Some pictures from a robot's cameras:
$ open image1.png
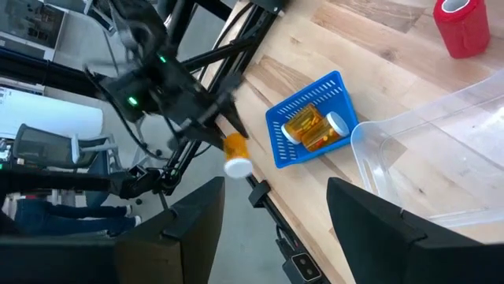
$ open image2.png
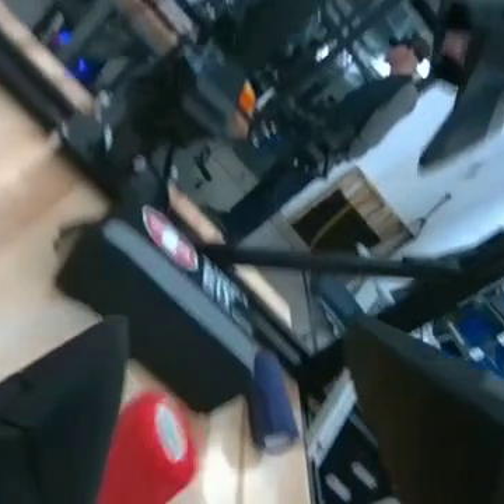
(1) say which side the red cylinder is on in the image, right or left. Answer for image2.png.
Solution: left
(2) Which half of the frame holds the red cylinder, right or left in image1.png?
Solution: right
